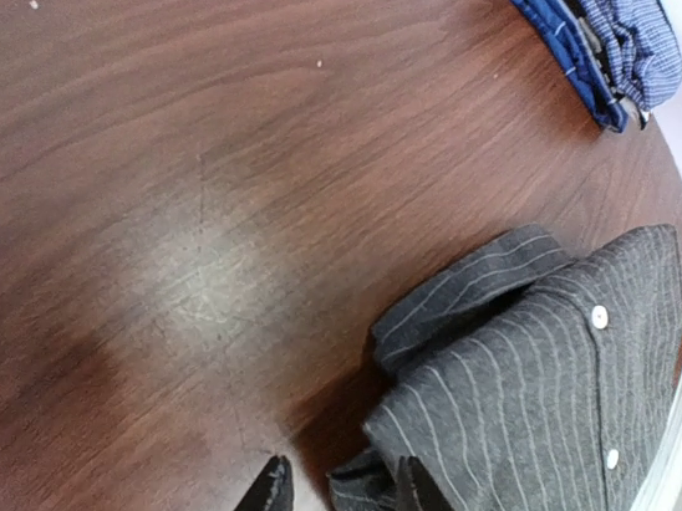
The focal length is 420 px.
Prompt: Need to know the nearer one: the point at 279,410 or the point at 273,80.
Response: point at 279,410

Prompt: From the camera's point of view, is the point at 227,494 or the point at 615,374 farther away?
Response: point at 615,374

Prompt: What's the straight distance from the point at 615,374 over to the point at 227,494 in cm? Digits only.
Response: 20.0

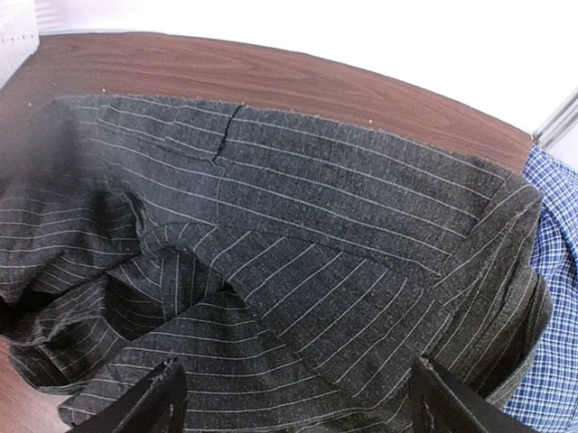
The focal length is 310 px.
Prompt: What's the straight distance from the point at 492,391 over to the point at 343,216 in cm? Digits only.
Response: 11.5

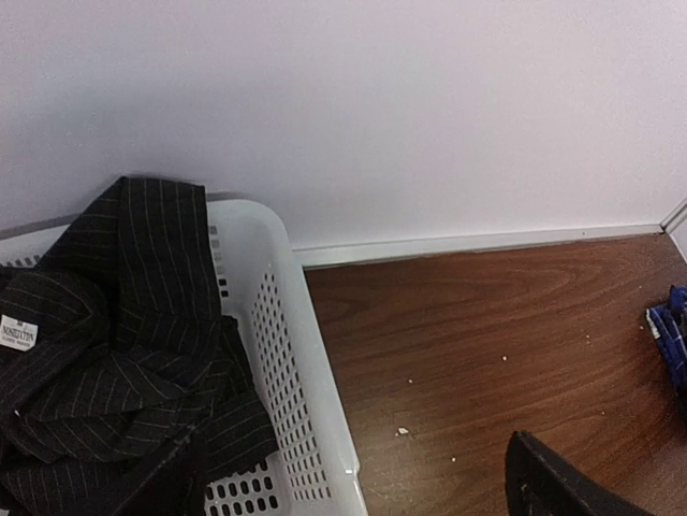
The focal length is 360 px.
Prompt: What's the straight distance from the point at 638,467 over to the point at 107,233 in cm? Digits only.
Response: 58.5

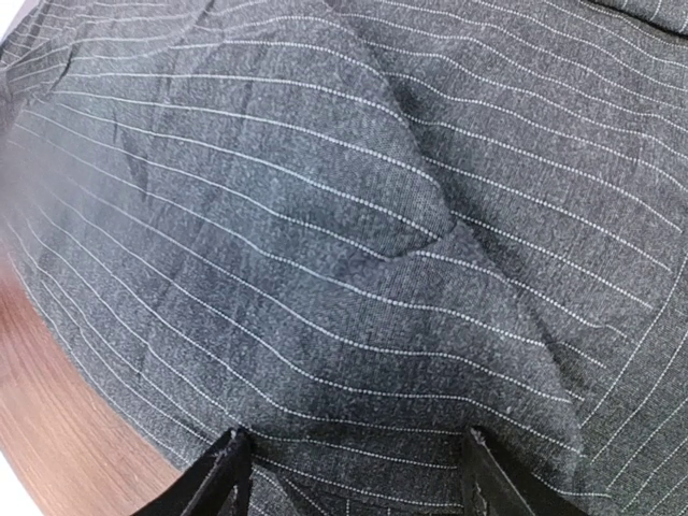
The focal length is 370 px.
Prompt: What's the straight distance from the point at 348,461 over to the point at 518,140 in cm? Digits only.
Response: 10.1

